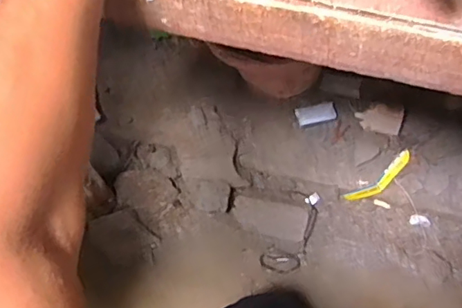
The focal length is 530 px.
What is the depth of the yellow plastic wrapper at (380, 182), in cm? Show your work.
Endpoints: (346, 200), (411, 152)
Actual size ~ 14.7 cm
Size in pixels = sqrt((411 - 346)**2 + (200 - 152)**2) = 81 px
Depth = focal length * actual size / size in pixels = 530 * 14.7 / 81 = 96.2 cm
